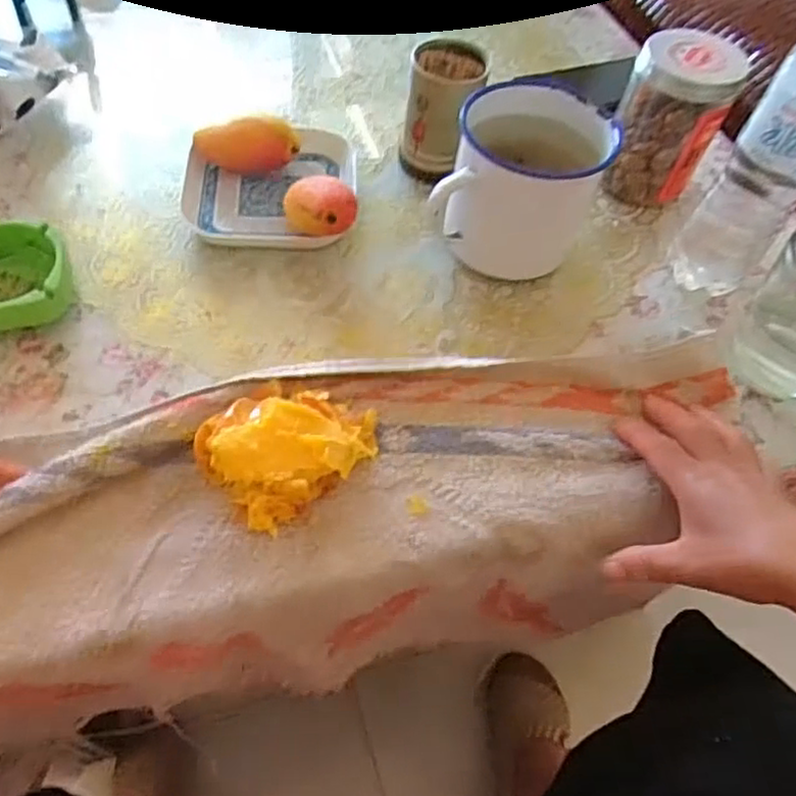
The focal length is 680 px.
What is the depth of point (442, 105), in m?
0.574
